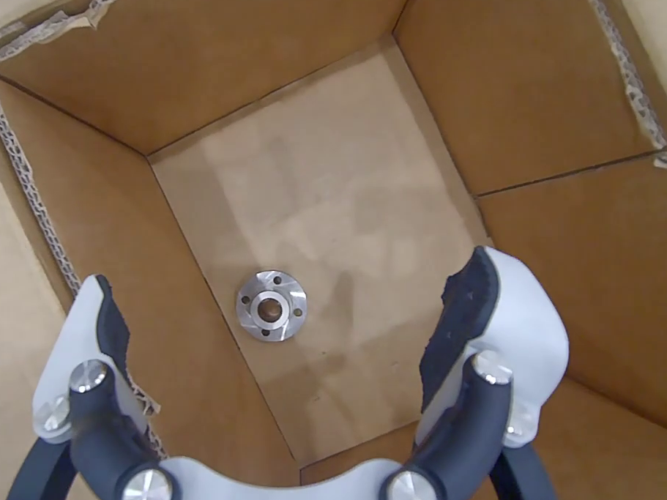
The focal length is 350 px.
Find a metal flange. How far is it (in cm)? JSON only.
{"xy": [271, 316], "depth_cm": 27.6}
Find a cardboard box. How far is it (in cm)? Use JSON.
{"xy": [533, 90], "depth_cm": 16.1}
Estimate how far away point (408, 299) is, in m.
0.275
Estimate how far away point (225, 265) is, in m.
0.281
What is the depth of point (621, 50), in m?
0.114
